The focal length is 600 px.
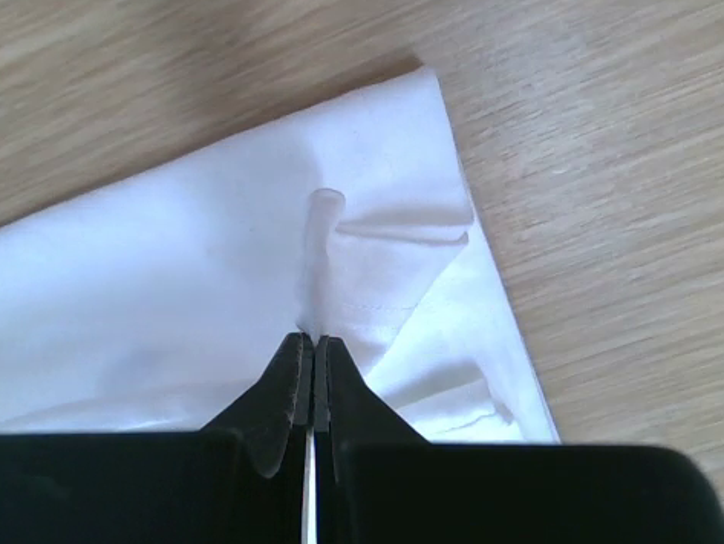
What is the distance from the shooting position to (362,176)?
186 mm

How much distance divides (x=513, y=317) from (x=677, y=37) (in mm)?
96

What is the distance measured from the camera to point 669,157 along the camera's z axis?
187mm

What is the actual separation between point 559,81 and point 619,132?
0.97 inches

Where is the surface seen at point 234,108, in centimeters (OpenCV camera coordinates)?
(-3.8, -4.9, 17.8)

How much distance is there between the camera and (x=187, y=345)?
209 millimetres

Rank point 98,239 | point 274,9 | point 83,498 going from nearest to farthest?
1. point 83,498
2. point 274,9
3. point 98,239

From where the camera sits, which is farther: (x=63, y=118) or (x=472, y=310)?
(x=472, y=310)

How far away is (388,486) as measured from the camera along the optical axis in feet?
0.11

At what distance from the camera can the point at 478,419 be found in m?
0.22

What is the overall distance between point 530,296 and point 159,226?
125mm

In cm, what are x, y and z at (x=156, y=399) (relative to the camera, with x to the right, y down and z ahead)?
(-7.5, 4.7, 21.5)

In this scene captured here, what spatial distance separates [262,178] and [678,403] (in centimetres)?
17.1

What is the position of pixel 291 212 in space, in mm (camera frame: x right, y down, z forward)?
(-23, -19, 190)

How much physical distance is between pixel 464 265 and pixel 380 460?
167 millimetres

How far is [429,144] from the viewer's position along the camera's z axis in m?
0.18

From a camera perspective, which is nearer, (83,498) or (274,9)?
(83,498)

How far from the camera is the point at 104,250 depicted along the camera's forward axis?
0.636 ft

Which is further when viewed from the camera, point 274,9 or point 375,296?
point 375,296

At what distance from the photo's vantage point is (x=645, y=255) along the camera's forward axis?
7.89 inches

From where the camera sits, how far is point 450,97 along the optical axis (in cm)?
17.8

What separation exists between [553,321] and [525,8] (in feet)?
0.33

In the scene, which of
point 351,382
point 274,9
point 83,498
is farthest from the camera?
point 274,9
